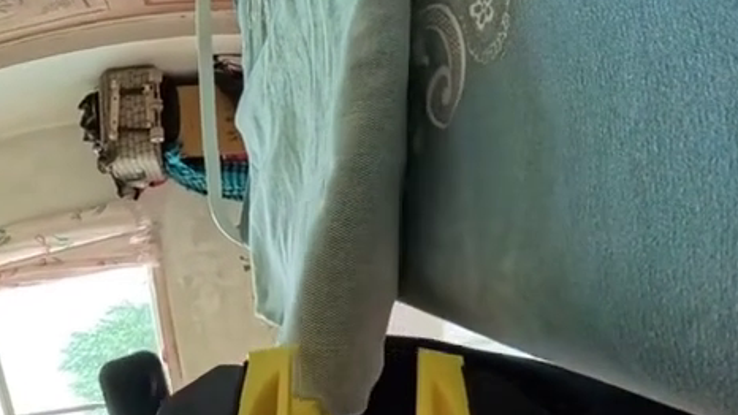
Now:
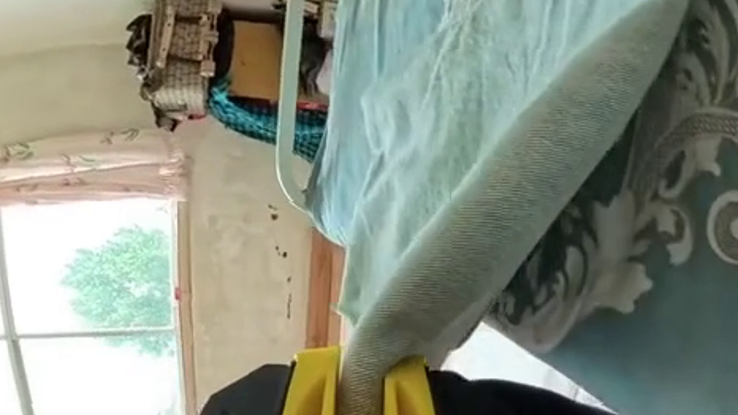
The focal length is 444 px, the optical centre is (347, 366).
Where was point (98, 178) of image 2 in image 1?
[74, 254]
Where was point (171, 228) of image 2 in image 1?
[151, 295]
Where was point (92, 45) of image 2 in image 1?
[51, 128]
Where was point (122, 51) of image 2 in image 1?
[78, 130]
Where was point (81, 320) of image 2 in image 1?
[76, 395]
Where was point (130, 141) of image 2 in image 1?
[99, 216]
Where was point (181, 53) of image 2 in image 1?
[130, 123]
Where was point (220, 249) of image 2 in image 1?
[200, 306]
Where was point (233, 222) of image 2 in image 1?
[208, 279]
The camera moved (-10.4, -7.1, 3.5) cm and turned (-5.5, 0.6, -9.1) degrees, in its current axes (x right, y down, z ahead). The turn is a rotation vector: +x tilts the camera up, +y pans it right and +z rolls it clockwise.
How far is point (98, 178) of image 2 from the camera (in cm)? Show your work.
Match in image 1: (74, 254)
Lens distortion: too large to triangulate
Estimated depth ~ 247.3 cm
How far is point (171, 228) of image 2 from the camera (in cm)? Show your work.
Match in image 1: (151, 295)
Lens distortion: too large to triangulate
Estimated depth ~ 285.9 cm
